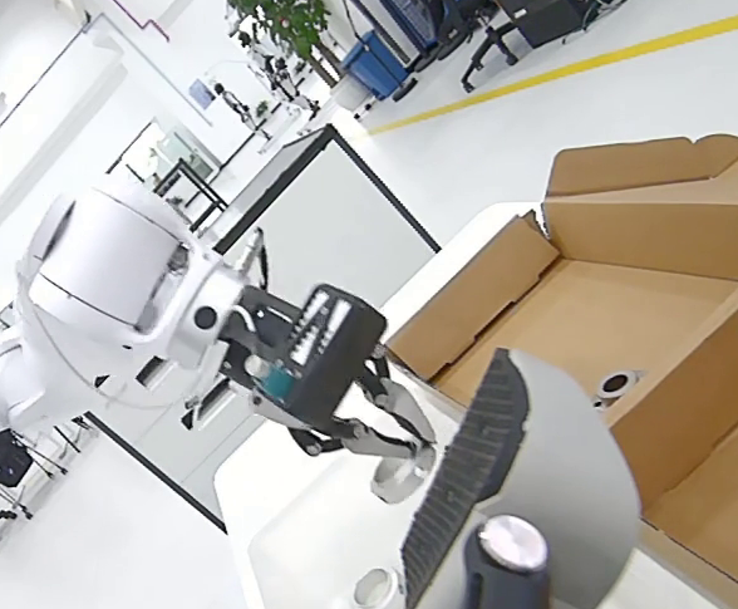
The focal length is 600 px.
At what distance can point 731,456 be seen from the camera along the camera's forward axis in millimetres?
428

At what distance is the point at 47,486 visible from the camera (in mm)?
4135

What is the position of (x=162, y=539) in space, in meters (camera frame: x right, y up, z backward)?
(-0.976, -1.126, -2.653)

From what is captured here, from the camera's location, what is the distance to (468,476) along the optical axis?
95 millimetres

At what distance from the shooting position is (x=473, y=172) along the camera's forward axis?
321.3 centimetres

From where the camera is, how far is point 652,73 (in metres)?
2.709

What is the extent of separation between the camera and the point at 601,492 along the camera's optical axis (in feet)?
0.284

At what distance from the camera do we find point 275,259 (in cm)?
115.4

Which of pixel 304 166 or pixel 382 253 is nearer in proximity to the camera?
pixel 304 166

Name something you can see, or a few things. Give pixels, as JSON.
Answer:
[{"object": "held ring", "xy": [393, 480]}]

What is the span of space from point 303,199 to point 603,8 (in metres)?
3.136

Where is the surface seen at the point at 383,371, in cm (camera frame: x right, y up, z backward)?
(0.6, -4.4, -39.8)

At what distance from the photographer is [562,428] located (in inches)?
3.68

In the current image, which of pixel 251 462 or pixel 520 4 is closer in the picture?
pixel 251 462

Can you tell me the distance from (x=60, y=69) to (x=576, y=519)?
645.7 centimetres

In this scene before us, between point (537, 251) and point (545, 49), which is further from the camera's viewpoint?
point (545, 49)

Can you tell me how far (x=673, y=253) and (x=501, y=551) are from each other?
568 millimetres

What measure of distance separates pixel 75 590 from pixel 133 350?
3137 millimetres
